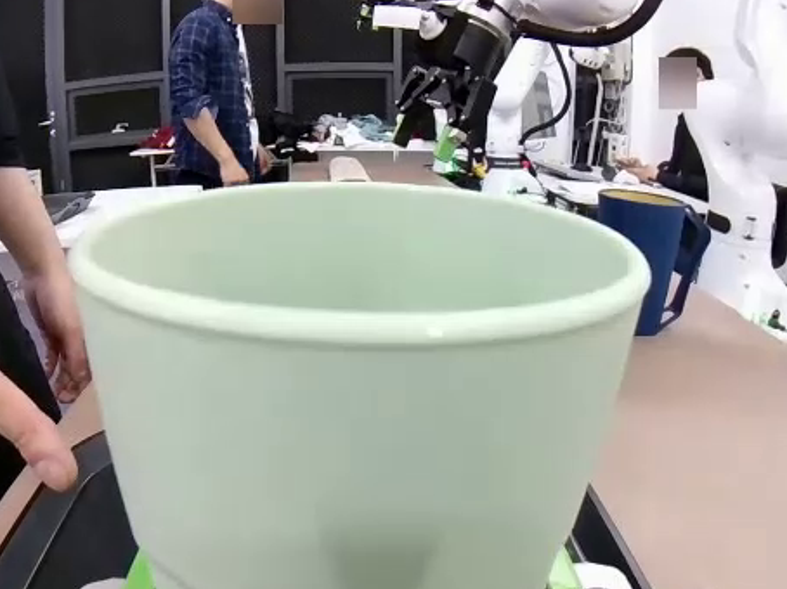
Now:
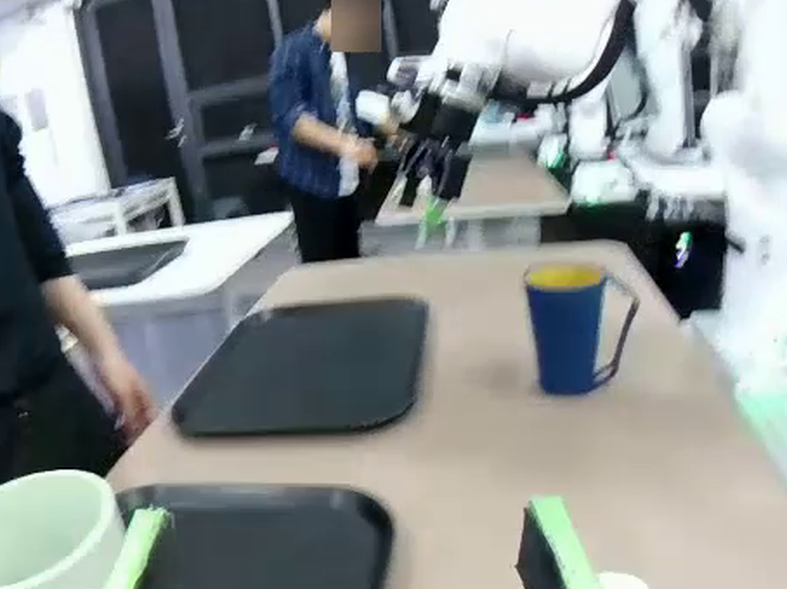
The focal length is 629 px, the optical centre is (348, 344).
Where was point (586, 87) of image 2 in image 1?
[626, 30]
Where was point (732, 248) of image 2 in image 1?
[714, 227]
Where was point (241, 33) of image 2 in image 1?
[129, 24]
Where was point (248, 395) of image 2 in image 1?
hidden
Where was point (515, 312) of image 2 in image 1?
hidden
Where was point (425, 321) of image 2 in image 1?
hidden
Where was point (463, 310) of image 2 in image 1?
hidden
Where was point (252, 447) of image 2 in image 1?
hidden
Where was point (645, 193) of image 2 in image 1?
[556, 201]
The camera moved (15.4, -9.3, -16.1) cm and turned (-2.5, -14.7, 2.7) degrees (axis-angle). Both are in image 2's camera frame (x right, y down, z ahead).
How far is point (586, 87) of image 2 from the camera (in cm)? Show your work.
Same point in image 1: (626, 30)
Lens distortion: too large to triangulate
Depth by eye ≈ 64.3 cm
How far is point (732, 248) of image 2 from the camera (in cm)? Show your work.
Same point in image 1: (714, 227)
Lens distortion: too large to triangulate
Depth by eye ≈ 80.0 cm
